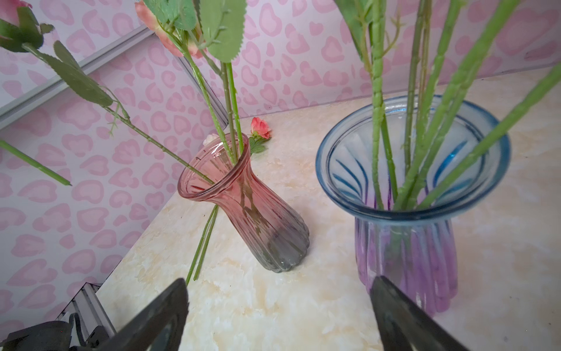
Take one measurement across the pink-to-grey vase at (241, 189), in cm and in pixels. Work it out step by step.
Physical size ≈ 22.3 cm
Edges: (198, 152), (308, 247)
Size in pixels = √((308 − 198)² + (247 − 152)²) = 145 px
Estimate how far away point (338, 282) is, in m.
0.291
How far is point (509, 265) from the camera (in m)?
0.224
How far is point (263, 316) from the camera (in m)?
0.309
